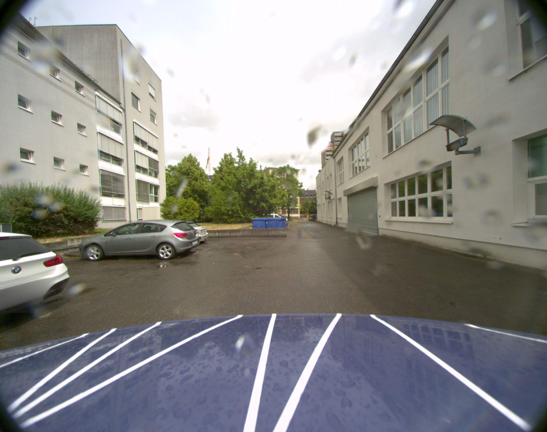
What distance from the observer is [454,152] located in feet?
18.7

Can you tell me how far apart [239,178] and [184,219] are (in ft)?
25.0

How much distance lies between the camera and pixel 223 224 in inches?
831

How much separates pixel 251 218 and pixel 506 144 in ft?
58.0

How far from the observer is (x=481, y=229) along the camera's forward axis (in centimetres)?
560

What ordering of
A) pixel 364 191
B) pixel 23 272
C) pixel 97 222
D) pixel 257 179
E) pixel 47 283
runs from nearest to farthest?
pixel 23 272 < pixel 47 283 < pixel 97 222 < pixel 364 191 < pixel 257 179

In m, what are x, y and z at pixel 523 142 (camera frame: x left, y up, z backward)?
(-5.87, 1.78, -4.52)

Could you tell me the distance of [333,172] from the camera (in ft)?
77.8

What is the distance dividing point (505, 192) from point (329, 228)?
17.1 meters

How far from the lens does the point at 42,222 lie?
8335 mm

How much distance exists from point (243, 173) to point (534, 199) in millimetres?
19236

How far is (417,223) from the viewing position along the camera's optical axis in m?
8.54

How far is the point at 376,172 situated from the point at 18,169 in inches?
825

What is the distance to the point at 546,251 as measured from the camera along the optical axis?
4166mm

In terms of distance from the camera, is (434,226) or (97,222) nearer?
(434,226)

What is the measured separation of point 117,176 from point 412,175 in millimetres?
23159

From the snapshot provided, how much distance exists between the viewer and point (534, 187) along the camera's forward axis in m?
4.63

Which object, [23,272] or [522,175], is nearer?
[23,272]

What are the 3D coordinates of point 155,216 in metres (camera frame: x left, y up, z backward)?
(8.20, 0.08, -13.22)

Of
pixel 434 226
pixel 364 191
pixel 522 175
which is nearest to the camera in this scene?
pixel 522 175

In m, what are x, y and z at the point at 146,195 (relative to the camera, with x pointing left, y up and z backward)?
(14.72, 2.67, -22.14)

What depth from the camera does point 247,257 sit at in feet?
25.3

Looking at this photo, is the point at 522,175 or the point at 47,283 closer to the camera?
the point at 47,283
